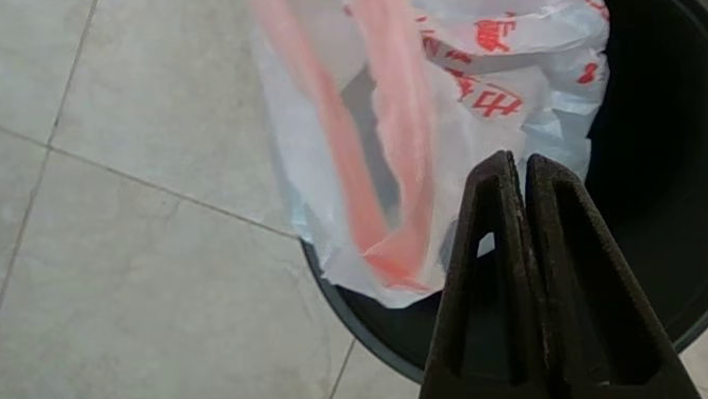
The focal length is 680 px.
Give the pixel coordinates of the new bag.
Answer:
(424, 53)

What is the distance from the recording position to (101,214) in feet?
2.110

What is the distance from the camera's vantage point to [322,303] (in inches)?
25.30

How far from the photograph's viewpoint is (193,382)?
0.667 m

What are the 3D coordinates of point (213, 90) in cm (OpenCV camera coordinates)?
(-11.8, -9.4, 61.4)

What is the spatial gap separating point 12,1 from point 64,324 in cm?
28.3

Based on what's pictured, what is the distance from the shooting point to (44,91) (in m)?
0.627

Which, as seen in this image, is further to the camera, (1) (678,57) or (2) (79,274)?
(2) (79,274)

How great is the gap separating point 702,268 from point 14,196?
56.8 centimetres

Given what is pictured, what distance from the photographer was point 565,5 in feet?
1.036

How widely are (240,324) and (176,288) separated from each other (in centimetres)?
6.5

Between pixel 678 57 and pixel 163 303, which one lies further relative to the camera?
pixel 163 303

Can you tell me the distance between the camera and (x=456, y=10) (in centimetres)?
30.6

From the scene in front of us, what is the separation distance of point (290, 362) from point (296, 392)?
0.099ft

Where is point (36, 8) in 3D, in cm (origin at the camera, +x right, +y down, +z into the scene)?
(-25.9, -15.8, 61.5)

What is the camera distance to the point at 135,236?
2.114ft

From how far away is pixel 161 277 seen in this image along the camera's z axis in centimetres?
65.0
